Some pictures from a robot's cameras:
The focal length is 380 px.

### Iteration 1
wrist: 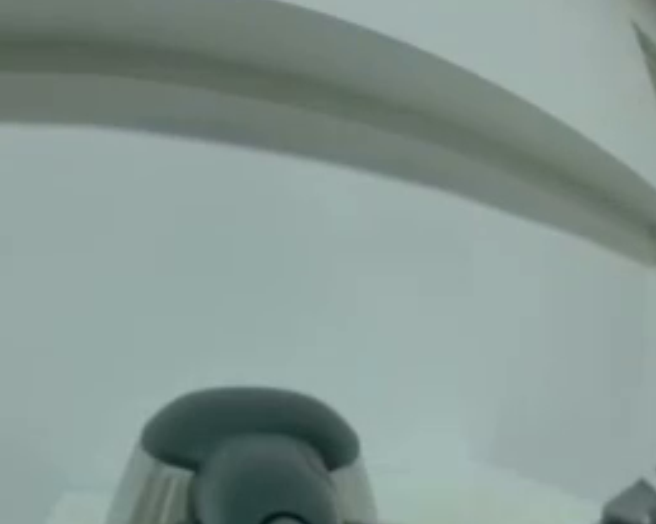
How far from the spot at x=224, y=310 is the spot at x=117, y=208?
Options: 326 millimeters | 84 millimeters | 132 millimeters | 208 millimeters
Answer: 208 millimeters

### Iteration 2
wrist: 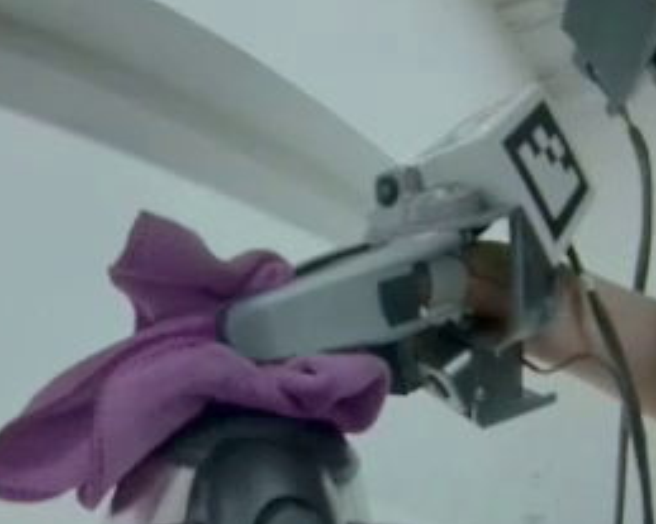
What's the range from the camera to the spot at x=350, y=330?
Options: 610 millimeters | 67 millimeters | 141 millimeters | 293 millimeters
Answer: 141 millimeters

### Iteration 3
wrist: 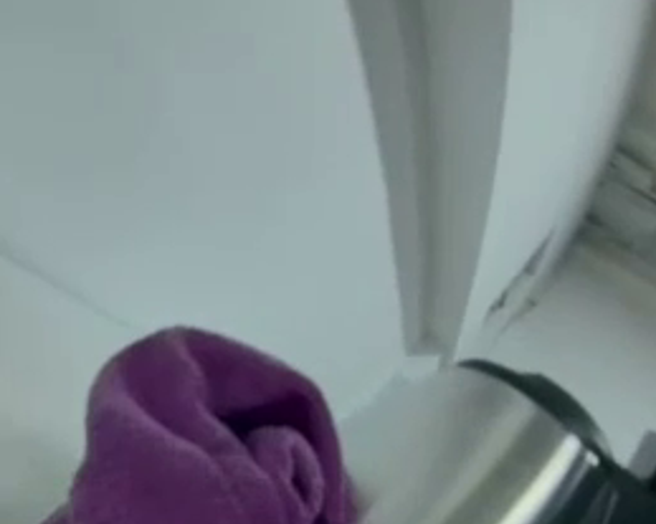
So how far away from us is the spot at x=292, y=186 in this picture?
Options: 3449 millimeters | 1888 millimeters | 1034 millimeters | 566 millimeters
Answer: 566 millimeters
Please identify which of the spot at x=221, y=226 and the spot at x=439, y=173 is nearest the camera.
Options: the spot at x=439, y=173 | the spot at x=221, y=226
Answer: the spot at x=221, y=226
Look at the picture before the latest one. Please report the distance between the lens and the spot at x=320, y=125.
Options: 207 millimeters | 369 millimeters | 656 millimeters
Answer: 656 millimeters
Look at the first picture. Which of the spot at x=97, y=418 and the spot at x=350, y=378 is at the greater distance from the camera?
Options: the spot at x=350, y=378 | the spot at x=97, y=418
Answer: the spot at x=350, y=378
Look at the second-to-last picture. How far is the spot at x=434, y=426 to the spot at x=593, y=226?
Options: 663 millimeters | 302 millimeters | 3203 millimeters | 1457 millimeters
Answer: 1457 millimeters
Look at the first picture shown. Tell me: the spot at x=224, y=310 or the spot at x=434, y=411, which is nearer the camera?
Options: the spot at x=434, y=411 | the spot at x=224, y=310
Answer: the spot at x=224, y=310
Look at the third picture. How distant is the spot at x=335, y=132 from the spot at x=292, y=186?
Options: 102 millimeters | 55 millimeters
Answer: 102 millimeters
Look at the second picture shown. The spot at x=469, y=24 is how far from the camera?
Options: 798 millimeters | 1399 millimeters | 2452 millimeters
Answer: 1399 millimeters
